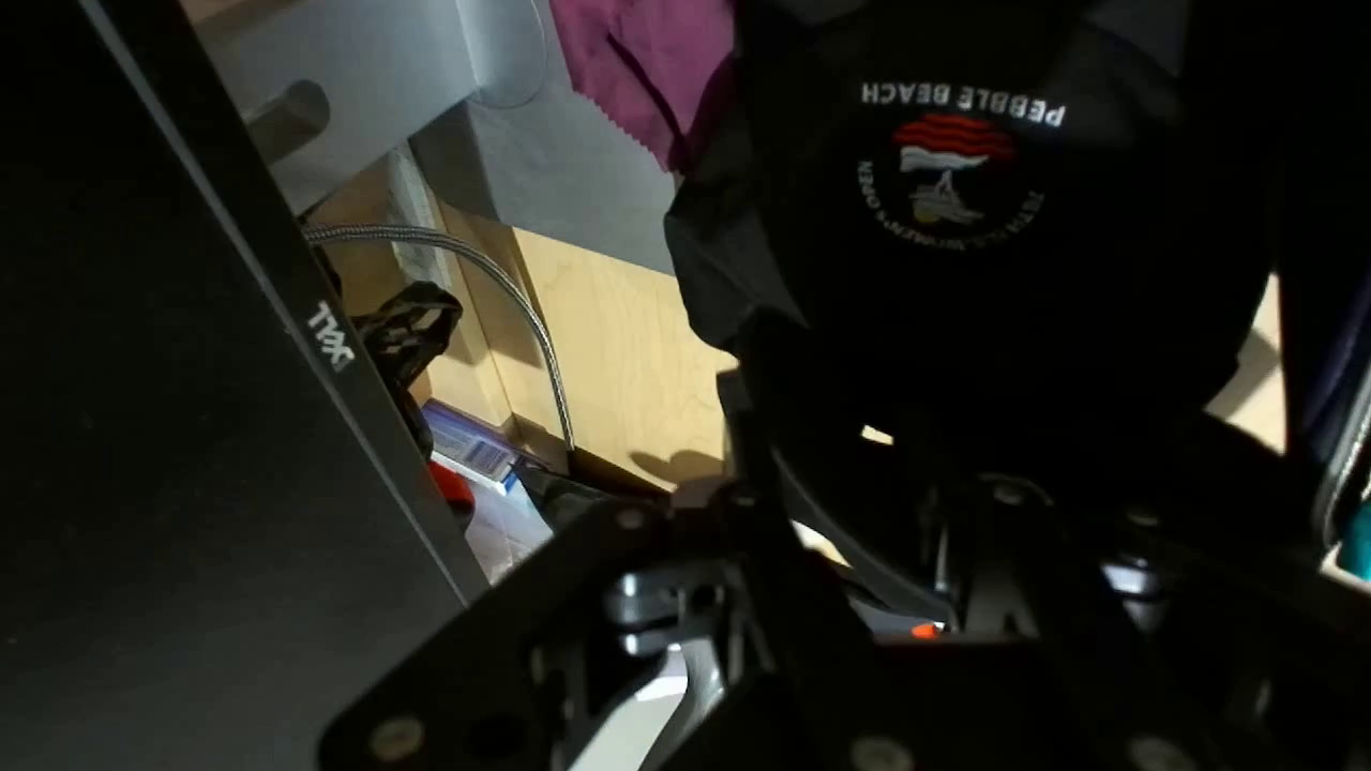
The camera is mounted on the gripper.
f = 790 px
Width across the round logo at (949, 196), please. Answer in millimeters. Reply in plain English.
44 millimetres wide.
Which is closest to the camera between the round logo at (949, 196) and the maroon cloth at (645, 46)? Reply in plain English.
The round logo, I think.
